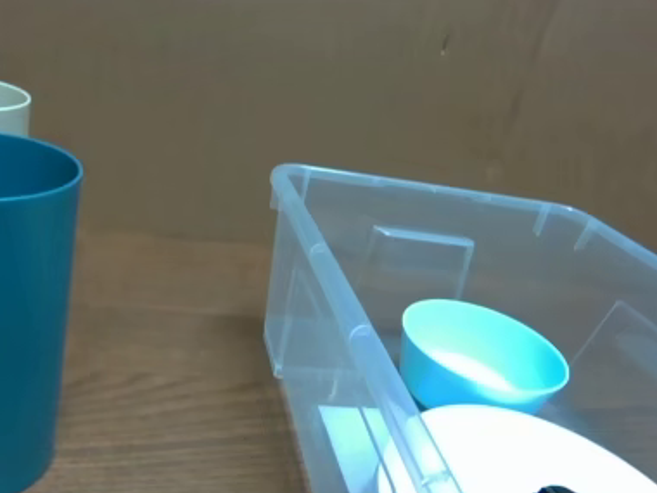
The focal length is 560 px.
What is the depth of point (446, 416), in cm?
35.1
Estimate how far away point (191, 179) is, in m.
0.589
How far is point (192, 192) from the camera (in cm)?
59.7
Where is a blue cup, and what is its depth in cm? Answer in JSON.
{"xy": [481, 358], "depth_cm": 44.1}
